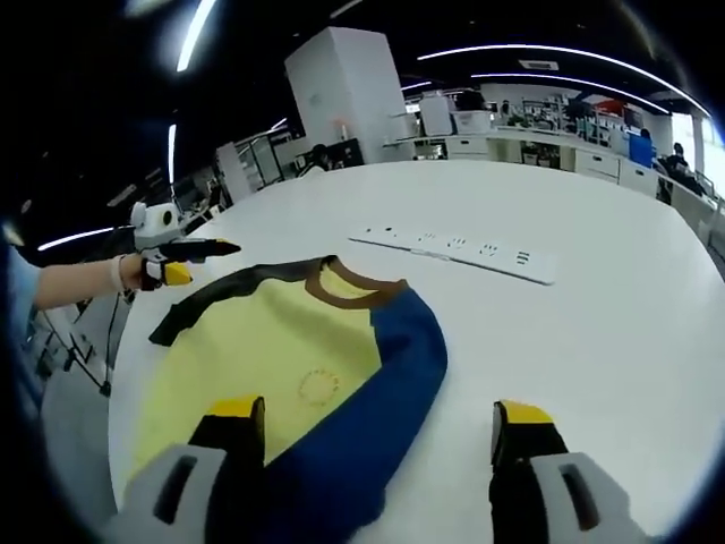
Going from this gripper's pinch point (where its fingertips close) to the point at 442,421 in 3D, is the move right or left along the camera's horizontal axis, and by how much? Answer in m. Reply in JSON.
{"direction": "right", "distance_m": 0.032}

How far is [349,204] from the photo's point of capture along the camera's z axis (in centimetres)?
53.3

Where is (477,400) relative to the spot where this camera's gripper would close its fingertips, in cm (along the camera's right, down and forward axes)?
(5.7, 1.8, 0.9)

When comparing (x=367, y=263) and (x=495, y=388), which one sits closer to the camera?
(x=495, y=388)

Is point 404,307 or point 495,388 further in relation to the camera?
point 404,307

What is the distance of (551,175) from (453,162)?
1.112 feet

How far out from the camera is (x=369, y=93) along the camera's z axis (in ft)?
6.67

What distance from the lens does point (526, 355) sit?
0.15 meters

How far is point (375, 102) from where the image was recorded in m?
2.13

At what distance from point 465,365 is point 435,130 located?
89.58 inches

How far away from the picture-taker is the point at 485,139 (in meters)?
1.53

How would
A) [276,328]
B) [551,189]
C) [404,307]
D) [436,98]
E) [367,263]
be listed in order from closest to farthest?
1. [404,307]
2. [276,328]
3. [367,263]
4. [551,189]
5. [436,98]

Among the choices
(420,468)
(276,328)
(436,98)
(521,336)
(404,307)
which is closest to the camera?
(420,468)

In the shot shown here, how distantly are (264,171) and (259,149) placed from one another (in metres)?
0.63

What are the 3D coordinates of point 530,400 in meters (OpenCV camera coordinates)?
(0.104, 0.074, 0.122)

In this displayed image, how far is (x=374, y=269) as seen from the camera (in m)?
0.29

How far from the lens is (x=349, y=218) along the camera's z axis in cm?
45.6

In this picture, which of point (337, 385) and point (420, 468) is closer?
point (420, 468)

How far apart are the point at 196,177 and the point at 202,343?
6154mm

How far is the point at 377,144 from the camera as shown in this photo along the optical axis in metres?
2.33

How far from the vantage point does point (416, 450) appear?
121 millimetres

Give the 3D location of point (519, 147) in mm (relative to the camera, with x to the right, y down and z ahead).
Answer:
(2447, -2419, 2979)

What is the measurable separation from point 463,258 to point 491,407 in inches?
6.83

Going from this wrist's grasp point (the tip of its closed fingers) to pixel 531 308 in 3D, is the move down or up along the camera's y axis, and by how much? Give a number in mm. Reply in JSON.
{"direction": "up", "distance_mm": 39}

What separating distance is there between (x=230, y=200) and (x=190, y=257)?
5851mm

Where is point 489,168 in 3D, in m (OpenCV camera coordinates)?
(0.338, -0.360, 0.580)

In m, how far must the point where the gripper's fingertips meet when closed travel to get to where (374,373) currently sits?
0.03
